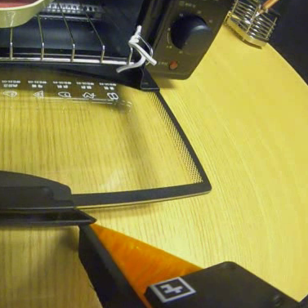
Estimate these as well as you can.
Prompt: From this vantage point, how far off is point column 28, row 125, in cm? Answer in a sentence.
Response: Point column 28, row 125 is at a depth of 19.8 cm.

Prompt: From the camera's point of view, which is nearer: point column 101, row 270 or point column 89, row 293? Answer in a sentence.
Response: Of point column 101, row 270 and point column 89, row 293, nearest the camera position is point column 101, row 270.

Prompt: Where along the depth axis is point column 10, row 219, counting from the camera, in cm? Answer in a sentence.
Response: The distance from the camera to point column 10, row 219 is 13.2 cm.

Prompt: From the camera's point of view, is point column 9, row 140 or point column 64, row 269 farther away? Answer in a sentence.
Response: Ranking point column 64, row 269 and point column 9, row 140 by depth, the farther comes out as point column 9, row 140.

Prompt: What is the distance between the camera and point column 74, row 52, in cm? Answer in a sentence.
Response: Point column 74, row 52 appears at a camera distance of 20.8 cm.

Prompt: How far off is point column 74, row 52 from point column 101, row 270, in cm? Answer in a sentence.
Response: The estimated distance from point column 74, row 52 to point column 101, row 270 is 19.2 cm.

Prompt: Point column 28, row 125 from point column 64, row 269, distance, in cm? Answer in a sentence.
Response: Going straight from point column 28, row 125 to point column 64, row 269 covers 13.2 cm.

